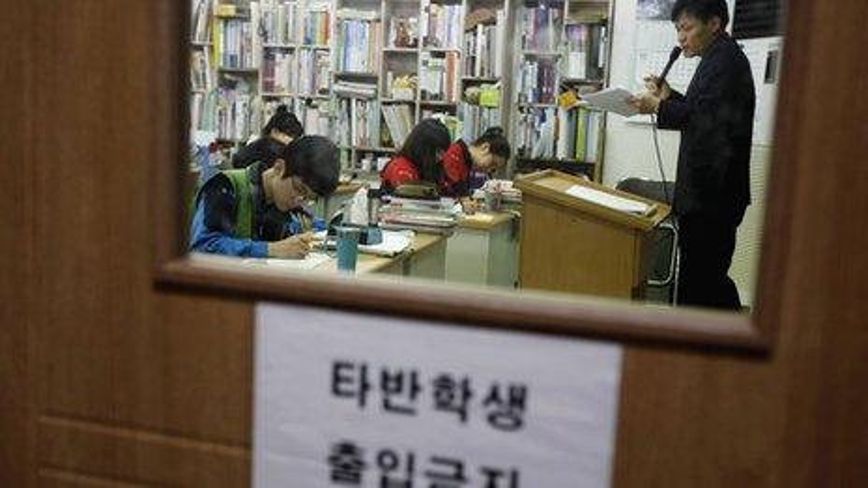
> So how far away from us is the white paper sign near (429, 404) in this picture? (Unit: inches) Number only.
40.0
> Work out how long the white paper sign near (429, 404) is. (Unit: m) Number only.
0.295
